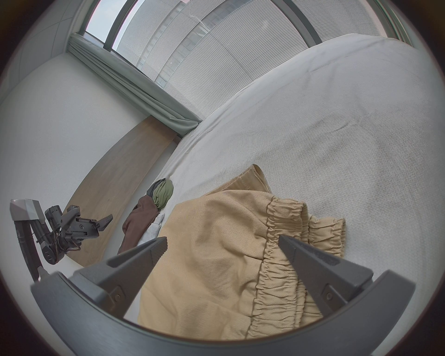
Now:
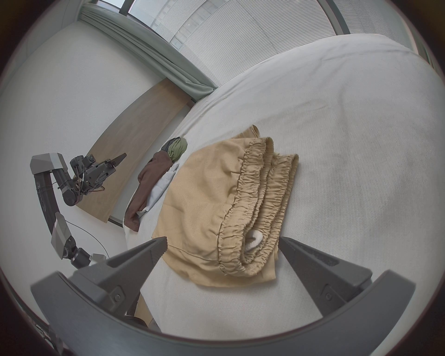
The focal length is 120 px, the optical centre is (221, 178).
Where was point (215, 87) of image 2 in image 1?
[200, 120]
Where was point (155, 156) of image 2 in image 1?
[140, 202]
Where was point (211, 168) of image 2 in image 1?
[203, 241]
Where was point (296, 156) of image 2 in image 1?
[343, 221]
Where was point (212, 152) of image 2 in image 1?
[199, 214]
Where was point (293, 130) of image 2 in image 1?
[317, 166]
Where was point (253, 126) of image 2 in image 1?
[254, 167]
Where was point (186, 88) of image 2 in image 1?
[171, 124]
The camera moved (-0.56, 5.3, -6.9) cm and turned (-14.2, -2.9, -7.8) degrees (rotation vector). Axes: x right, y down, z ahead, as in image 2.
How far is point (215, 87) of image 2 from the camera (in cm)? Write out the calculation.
In image 1: (200, 120)
Lens distortion: too large to triangulate
Depth ≈ 106.5 cm
